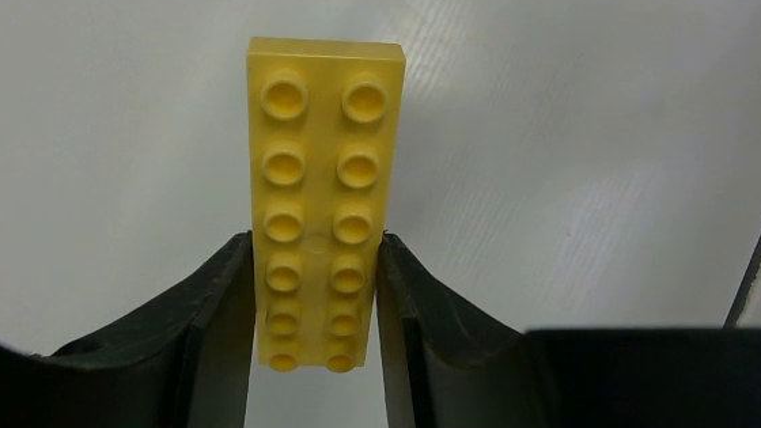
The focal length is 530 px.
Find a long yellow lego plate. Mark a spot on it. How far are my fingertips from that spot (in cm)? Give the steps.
Where the fingertips would meet: pixel (316, 245), depth ≈ 14.9 cm
Long yellow lego plate: pixel (325, 97), depth ≈ 10.7 cm
Forward = object depth − fingertip depth = 10.7 − 14.9 = -4.2 cm
Right of the fingertips ≈ 0.4 cm
Down from the fingertips ≈ -3.5 cm
Straight-line distance = √(forward² + right² + down²) = √((-4.2)² + 0.4² + (-3.5)²) = 5.5 cm
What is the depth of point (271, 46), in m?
0.107
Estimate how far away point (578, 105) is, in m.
0.396
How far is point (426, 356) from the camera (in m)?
0.070
